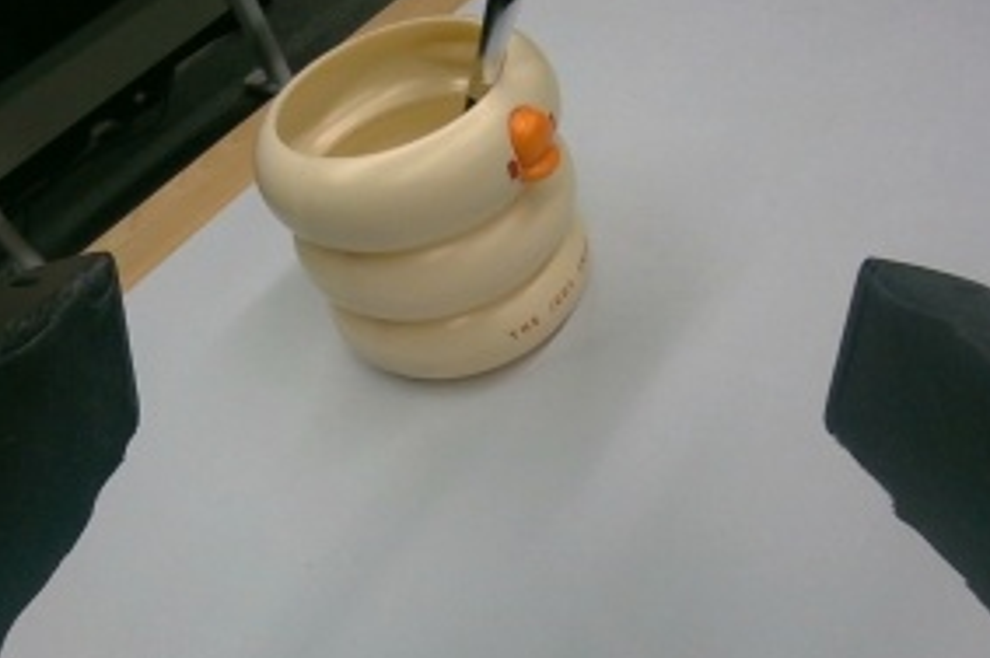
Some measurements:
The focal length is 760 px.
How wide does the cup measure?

91 millimeters

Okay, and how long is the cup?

130 millimeters

